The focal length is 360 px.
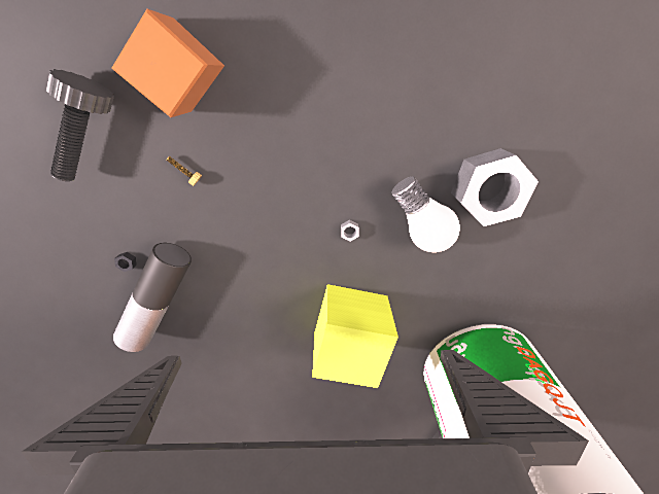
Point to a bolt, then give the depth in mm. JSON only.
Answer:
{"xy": [185, 171], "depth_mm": 181}

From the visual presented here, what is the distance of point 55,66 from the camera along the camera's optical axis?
16.4 cm

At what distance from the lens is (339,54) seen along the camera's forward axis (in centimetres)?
16.2

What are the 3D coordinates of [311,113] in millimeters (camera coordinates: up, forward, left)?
(65, 173, 9)

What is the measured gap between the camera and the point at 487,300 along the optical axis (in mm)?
222

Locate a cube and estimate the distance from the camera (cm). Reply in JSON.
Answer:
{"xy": [353, 337], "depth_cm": 18.6}

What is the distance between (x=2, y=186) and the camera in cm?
18.9

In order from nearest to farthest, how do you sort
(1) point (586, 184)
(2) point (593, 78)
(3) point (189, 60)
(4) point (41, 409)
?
(3) point (189, 60) < (2) point (593, 78) < (1) point (586, 184) < (4) point (41, 409)

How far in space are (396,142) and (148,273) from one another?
14.8cm

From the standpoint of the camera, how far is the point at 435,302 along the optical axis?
22.3cm

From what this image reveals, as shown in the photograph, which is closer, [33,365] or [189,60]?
[189,60]

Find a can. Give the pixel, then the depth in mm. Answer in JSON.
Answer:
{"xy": [540, 388], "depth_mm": 180}

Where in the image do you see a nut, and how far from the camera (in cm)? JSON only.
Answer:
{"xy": [351, 236], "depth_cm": 19.9}

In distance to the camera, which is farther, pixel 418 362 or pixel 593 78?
pixel 418 362

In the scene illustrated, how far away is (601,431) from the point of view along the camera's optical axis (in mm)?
277

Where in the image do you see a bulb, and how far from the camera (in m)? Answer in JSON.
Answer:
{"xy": [426, 217], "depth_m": 0.175}

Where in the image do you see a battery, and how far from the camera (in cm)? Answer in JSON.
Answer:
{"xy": [151, 296], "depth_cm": 19.6}

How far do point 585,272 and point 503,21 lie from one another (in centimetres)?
15.0

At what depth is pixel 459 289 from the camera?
8.61 inches

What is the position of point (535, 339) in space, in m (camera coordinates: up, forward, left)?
(-0.061, 0.236, -0.137)

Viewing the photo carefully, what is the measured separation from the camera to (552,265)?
0.21m

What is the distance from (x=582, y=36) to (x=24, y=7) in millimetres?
246

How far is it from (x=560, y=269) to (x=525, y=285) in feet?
0.07
